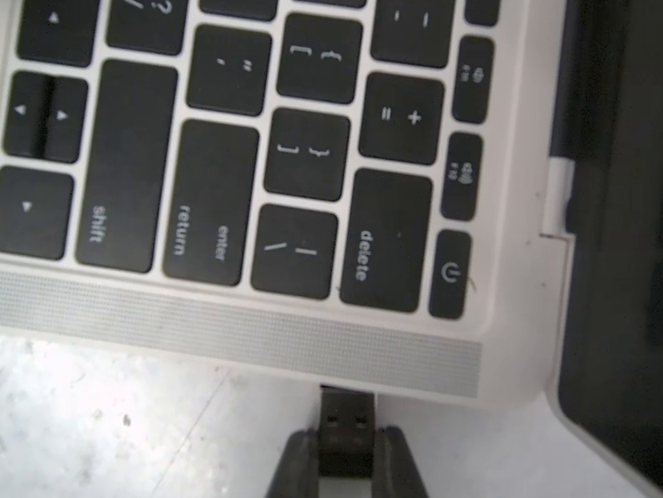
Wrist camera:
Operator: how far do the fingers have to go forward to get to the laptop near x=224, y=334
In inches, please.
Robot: 0.3 inches.
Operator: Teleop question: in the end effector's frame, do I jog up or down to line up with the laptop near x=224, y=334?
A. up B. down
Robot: A.
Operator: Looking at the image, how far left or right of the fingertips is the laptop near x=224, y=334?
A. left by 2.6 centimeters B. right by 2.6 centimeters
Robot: A.
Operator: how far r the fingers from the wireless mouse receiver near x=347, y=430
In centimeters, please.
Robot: 0.7 centimeters.
